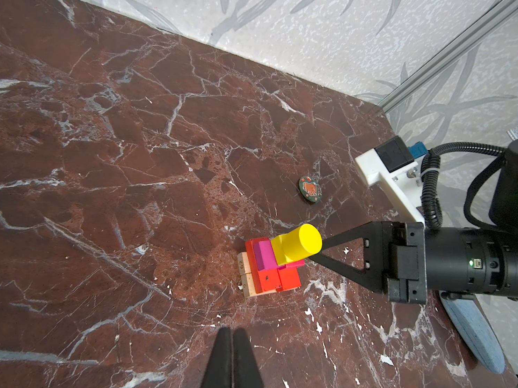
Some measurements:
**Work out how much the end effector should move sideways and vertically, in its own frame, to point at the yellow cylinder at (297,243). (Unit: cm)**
right by 7 and down by 5

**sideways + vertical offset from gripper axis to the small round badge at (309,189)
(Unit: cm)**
right by 13 and down by 7

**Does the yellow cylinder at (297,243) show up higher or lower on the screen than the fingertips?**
higher

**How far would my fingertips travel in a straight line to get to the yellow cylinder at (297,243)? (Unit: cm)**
16

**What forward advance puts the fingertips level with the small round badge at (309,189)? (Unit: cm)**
32

